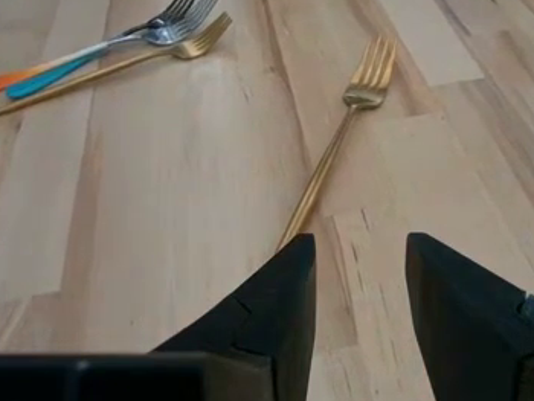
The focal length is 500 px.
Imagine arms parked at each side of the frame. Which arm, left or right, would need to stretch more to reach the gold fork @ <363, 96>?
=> Left.
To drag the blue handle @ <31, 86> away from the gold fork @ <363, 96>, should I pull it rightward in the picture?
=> No.
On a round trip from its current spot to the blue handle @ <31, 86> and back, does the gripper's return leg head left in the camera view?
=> No.
